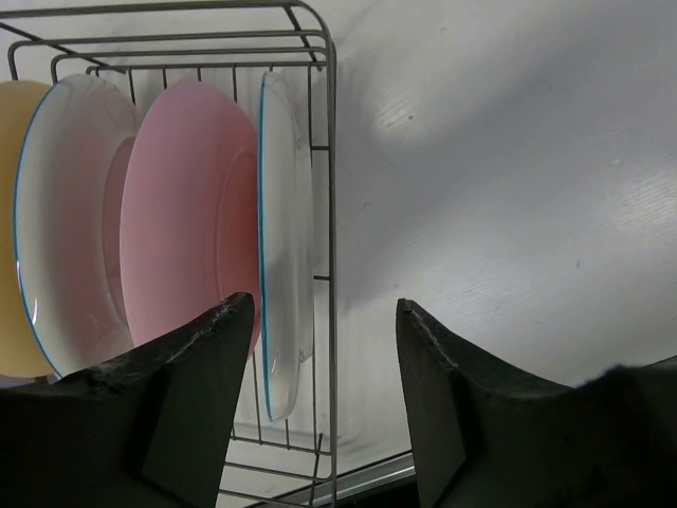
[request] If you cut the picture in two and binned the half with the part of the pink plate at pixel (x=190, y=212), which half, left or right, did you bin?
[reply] left
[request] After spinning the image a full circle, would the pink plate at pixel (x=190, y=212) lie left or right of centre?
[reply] left
